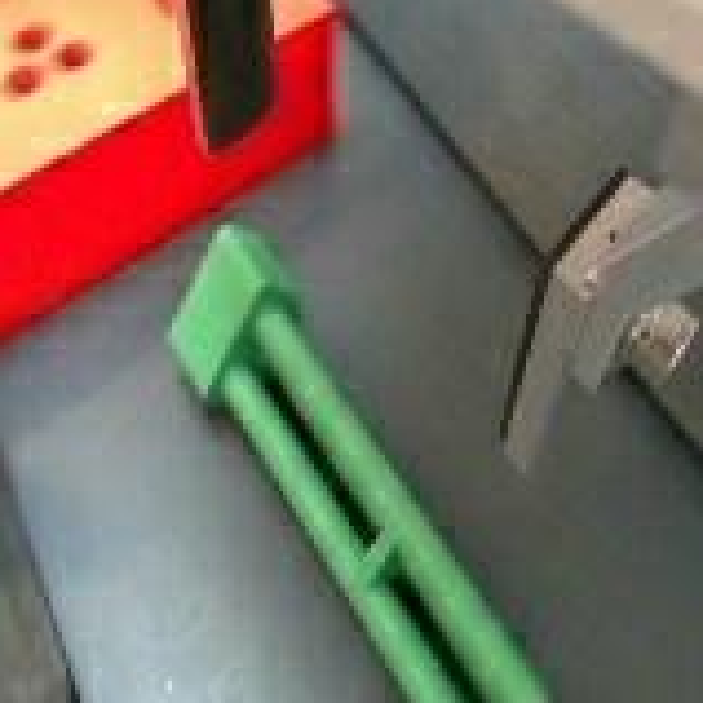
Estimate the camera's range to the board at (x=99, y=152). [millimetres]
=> 247 mm
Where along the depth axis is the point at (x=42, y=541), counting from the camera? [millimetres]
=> 226 mm
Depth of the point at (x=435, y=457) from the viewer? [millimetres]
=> 243 mm
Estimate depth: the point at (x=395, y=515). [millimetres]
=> 198 mm
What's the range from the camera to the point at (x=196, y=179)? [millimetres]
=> 281 mm
